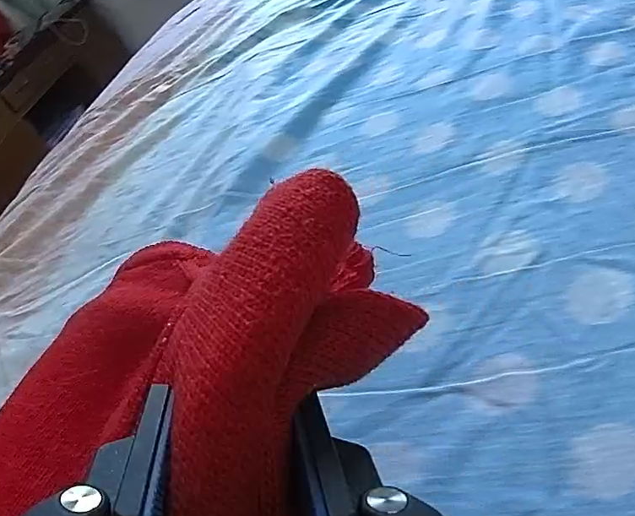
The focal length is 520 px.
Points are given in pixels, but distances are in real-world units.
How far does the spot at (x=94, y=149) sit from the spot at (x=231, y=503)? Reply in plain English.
The real-world distance between the spot at (x=231, y=503) and the spot at (x=94, y=149) is approximately 26.2 inches.

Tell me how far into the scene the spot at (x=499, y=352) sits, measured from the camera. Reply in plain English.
From the viewpoint of this photo, the spot at (x=499, y=352) is 8.1 inches away.

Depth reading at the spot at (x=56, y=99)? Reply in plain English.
The z-distance from the camera to the spot at (x=56, y=99) is 81.0 inches.

